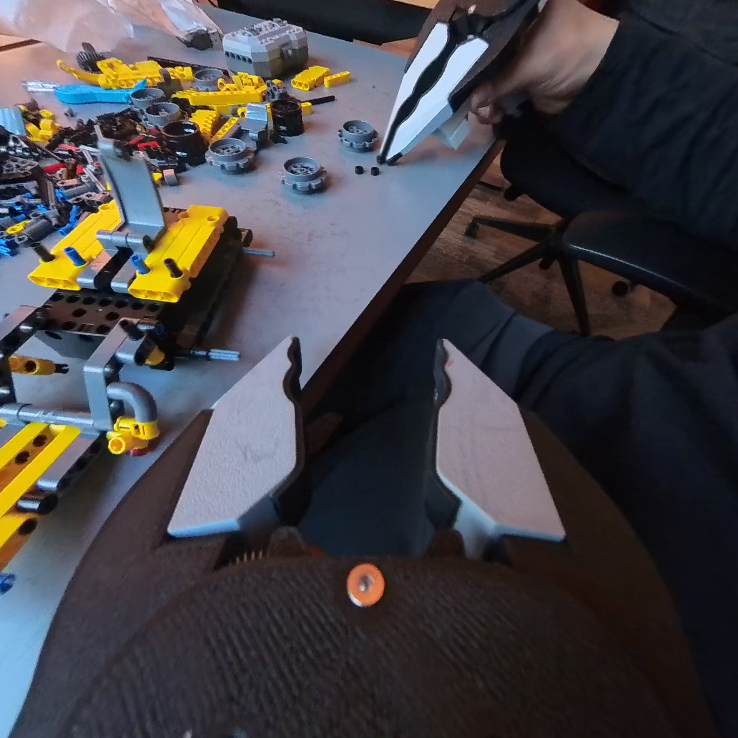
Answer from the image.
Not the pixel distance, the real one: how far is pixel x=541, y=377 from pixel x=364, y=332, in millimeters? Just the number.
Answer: 146
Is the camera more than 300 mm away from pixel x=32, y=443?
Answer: no
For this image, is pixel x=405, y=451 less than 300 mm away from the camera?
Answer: yes
